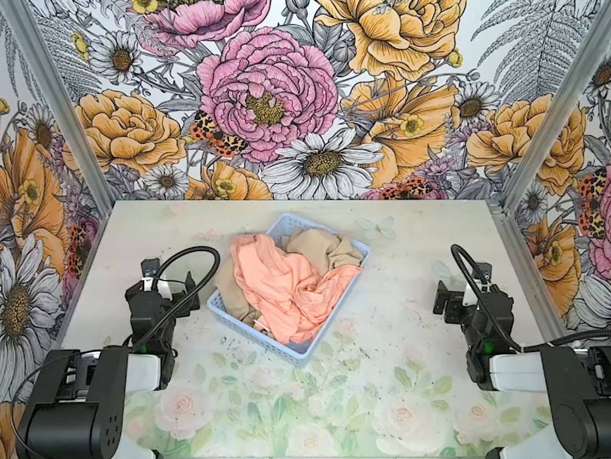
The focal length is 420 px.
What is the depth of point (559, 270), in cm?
106.2
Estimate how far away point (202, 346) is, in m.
0.962
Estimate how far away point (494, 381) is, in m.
0.684
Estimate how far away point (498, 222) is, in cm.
122.3
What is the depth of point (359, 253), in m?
1.021
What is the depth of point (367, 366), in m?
0.915
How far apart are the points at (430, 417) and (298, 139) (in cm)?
72.5
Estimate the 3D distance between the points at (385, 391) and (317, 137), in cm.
63.9
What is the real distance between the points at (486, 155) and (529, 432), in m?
0.698
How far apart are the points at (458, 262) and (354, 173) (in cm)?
56.8
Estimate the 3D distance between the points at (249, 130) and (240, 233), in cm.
28.2
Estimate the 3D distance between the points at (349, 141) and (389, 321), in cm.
47.8
